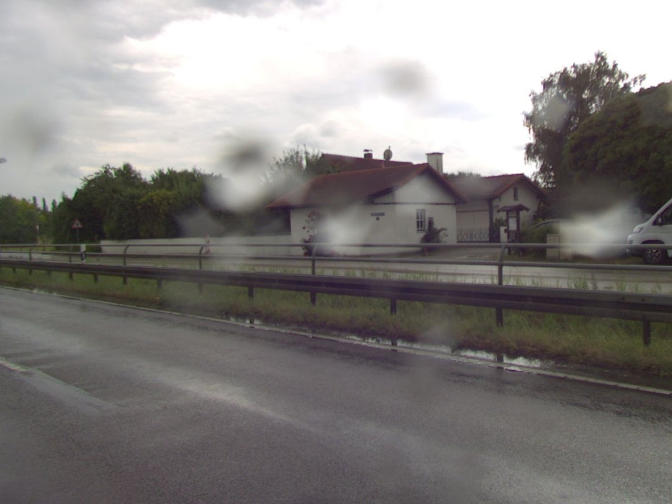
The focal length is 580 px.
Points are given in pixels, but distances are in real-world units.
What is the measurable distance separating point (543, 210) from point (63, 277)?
32.5m

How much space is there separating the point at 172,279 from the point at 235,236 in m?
21.8

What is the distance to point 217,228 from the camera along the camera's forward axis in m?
35.4

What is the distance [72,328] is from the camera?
10.3 metres

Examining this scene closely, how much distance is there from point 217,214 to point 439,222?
13558 millimetres

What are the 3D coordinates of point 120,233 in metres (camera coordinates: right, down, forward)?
(-14.51, -1.26, 40.50)

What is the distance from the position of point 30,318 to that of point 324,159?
1335 inches

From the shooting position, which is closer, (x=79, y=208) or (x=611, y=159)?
(x=611, y=159)

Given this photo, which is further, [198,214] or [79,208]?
[79,208]

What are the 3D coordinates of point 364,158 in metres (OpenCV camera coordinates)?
(2.44, -7.78, 48.80)

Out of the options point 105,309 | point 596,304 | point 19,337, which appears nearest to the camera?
point 596,304

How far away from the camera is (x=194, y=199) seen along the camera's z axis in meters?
35.6

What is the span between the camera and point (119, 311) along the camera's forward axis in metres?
12.5

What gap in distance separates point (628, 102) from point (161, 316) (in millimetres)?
18392

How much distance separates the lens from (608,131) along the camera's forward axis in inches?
826

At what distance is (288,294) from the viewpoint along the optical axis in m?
12.6

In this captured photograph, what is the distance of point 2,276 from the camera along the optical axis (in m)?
22.9

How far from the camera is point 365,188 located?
30.7 metres

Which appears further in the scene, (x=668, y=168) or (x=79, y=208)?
(x=79, y=208)

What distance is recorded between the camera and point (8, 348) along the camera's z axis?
27.7 ft

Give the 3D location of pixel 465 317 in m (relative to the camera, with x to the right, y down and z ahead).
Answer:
(2.11, 1.03, 9.23)

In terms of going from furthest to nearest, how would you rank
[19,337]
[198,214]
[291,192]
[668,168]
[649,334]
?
[291,192], [198,214], [668,168], [19,337], [649,334]

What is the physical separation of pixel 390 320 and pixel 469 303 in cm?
147
